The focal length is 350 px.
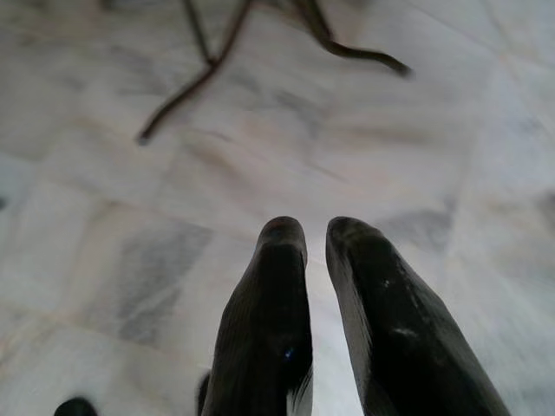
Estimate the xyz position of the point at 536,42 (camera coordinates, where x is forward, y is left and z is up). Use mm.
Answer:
(879, -649, 405)

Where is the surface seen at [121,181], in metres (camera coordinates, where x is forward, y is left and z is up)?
(0.791, 0.356, 0.051)

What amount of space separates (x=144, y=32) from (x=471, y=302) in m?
0.96

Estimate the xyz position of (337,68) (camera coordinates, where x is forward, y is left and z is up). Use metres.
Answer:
(0.857, -0.146, 0.332)

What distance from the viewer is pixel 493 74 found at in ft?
2.80

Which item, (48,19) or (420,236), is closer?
(420,236)

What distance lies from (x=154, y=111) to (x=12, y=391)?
24.63 inches

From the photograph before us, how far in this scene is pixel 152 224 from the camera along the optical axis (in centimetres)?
76.1

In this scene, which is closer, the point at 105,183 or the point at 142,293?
the point at 142,293

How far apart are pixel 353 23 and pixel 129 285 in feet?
2.68

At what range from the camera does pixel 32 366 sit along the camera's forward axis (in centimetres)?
66.0

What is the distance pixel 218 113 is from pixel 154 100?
0.506 feet

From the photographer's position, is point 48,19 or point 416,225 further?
point 48,19

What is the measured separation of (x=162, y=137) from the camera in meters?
0.81

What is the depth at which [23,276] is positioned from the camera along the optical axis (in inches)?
28.93

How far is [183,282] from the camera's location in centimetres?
70.2

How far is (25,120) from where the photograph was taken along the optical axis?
2.669 ft

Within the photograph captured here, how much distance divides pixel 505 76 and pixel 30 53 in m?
1.16

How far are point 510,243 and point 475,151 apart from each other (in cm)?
22.1

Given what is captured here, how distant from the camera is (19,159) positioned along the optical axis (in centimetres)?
80.0

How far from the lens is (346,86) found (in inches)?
33.35
